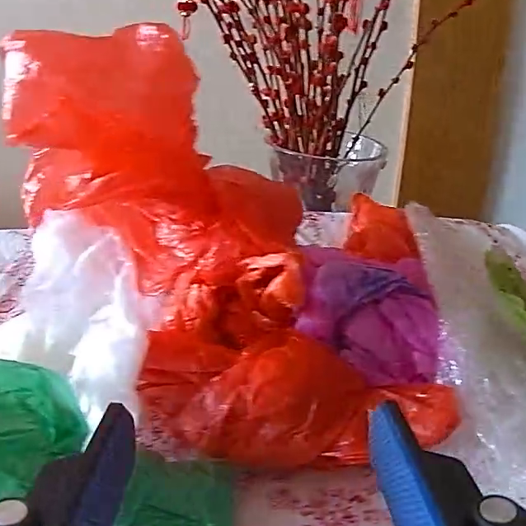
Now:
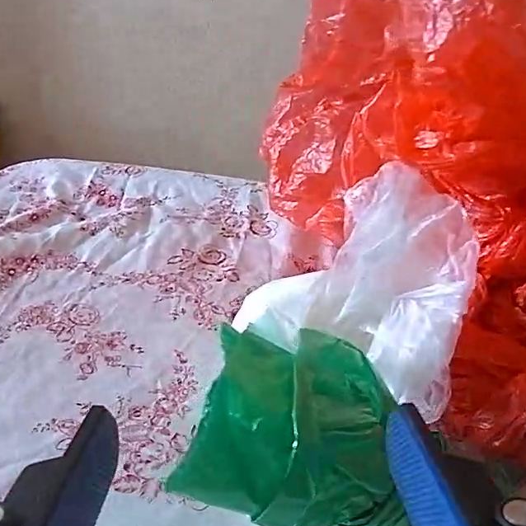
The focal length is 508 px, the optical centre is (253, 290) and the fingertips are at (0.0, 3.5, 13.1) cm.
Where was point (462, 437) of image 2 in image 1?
[178, 441]
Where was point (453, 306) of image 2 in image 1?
[130, 322]
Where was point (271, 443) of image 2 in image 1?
out of view
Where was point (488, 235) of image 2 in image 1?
[194, 249]
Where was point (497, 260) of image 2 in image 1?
[210, 271]
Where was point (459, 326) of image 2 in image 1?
[144, 339]
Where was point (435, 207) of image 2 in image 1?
[92, 239]
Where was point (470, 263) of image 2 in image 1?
[135, 281]
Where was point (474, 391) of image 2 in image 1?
[175, 396]
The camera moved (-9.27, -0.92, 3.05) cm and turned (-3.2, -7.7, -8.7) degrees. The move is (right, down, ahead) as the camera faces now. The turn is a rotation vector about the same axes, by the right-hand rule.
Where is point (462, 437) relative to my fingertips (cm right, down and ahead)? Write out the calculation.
Same point in image 1: (178, 441)
Lens distortion: too large to triangulate
Depth by eye ≈ 17.5 cm
Right of the camera ≈ 7.9 cm
Down from the camera ≈ 5.6 cm
From the fingertips = (right, down, depth) - fingertips = (7.9, 5.6, 17.5) - (0.0, 3.5, 13.1) = (7.9, 2.1, 4.4) cm
Between the fingers? no
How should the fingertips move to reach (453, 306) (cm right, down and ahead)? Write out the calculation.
Same point in image 1: (130, 322)
Lens distortion: noticeable, but triangulation still works here
Without the rotation = (130, 322) rotated by (3.2, 7.7, 8.7) degrees = (199, 280)
Disparity in x = 199 - 453 = -254 px
Pixels from centre = 199 - 253 = -54 px
Depth = (focal length · move right - pixels from centre · move ahead) / disparity = (508 · (-9.27) - (-54) · 3.05) / (-254) = (-4709.16 - (-164.7)) / (-254) = -4544.46 / (-254) = 17.9 cm
Right of the camera ≈ 7.5 cm
Down from the camera ≈ 0.6 cm
From the fingertips = (right, down, depth) - fingertips = (7.5, 0.6, 17.9) - (0.0, 3.5, 13.1) = (7.5, -2.9, 4.8) cm
Between the fingers? no
